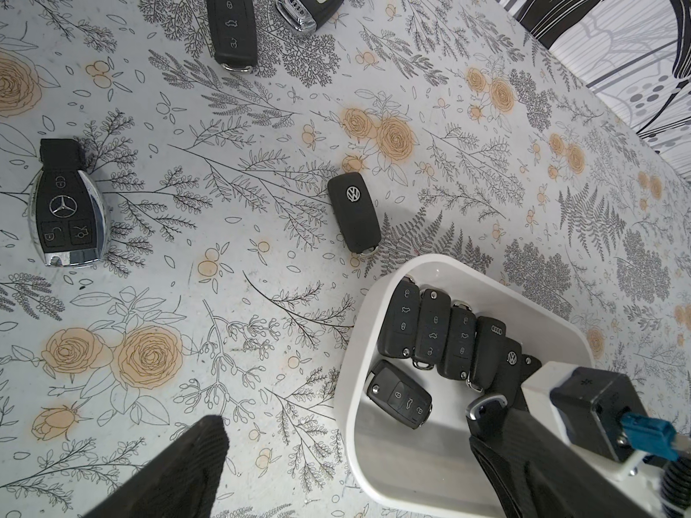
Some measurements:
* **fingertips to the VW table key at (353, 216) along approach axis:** 0.18 metres
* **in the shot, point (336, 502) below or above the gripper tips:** below
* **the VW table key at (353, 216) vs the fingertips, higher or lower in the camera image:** higher
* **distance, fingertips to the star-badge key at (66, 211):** 0.21 metres
